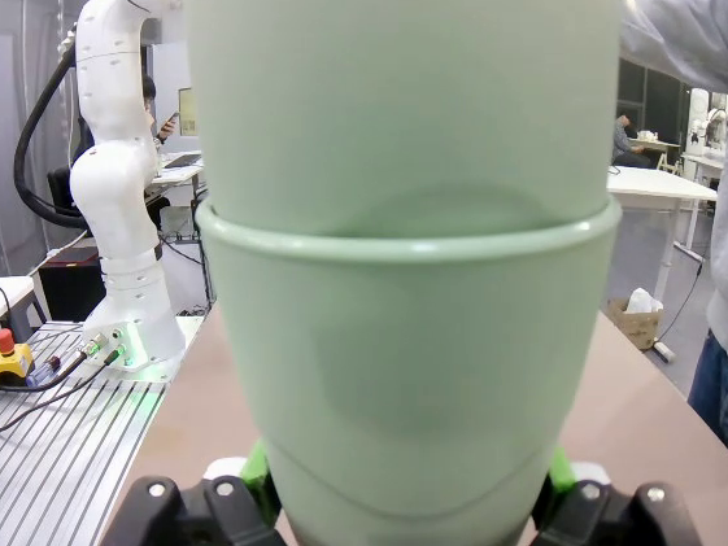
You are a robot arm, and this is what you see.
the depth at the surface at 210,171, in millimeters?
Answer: 67 mm
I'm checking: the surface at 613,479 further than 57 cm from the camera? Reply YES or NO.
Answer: NO
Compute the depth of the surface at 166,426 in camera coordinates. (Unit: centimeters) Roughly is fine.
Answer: 45 cm
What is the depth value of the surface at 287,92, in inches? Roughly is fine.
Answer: 2 in
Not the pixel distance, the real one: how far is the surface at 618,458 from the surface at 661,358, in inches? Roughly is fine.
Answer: 91 in
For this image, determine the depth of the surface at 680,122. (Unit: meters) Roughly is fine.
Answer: 5.47 m
